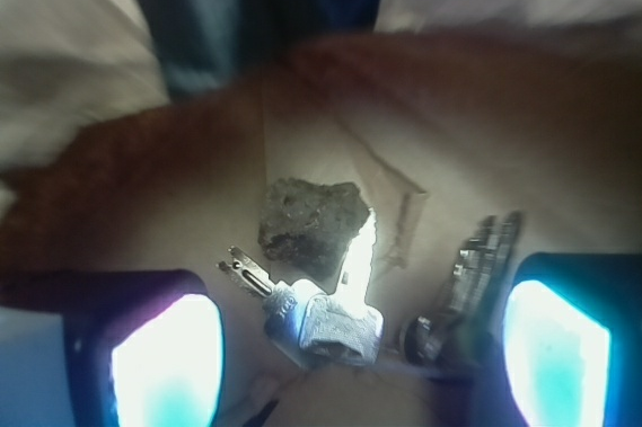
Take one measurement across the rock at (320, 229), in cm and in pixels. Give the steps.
Real size ≈ 3.1 cm
Edge pixels: (260, 224), (358, 233)
Size in pixels = √((358 − 260)² + (233 − 224)²) = 98 px
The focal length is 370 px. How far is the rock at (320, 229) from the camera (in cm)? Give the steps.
Distance = focal length × real size / size in pixels = 370 × 3.1 / 98 = 11.7 cm
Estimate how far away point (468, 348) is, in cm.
12.2
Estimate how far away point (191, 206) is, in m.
0.131
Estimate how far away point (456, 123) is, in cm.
13.2
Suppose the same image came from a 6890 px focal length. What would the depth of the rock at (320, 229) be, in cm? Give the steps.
Distance = focal length × real size / size in pixels = 6890 × 3.1 / 98 = 217.9 cm
